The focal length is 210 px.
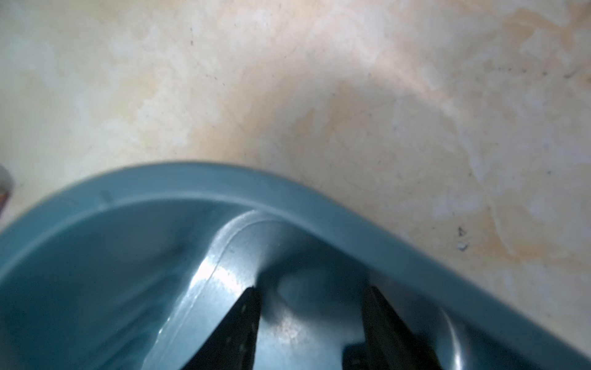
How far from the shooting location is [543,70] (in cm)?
9.2

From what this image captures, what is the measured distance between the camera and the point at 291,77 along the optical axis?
0.304ft

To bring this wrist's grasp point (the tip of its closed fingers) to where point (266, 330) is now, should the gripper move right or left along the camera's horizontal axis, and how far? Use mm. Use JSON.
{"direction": "left", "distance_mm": 17}

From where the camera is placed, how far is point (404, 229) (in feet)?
0.318

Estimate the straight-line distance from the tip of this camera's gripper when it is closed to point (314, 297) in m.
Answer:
0.006

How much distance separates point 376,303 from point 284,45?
107mm

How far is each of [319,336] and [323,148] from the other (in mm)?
83

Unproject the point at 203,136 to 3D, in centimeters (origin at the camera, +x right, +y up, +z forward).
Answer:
(-4.5, 1.9, 9.5)

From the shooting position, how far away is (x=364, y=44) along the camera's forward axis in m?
0.092

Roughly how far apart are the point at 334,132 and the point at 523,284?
0.112 metres

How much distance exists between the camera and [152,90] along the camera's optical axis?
94mm

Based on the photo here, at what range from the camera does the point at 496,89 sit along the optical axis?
93 millimetres

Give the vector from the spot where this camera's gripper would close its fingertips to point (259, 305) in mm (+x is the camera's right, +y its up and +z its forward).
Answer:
(-20, -4, 2)

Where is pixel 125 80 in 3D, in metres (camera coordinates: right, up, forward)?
(-0.080, 0.043, 0.094)

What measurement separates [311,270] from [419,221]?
5.4cm

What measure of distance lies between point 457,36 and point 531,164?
0.208 ft

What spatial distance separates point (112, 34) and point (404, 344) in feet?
0.523

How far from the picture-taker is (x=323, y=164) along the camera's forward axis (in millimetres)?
95

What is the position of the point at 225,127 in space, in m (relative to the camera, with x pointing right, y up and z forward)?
(-0.034, 0.023, 0.094)

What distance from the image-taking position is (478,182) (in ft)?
0.312

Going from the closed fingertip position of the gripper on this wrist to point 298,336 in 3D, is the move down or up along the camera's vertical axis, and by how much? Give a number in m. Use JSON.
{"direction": "down", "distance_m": 0.019}

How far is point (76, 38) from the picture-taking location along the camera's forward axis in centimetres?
9.3
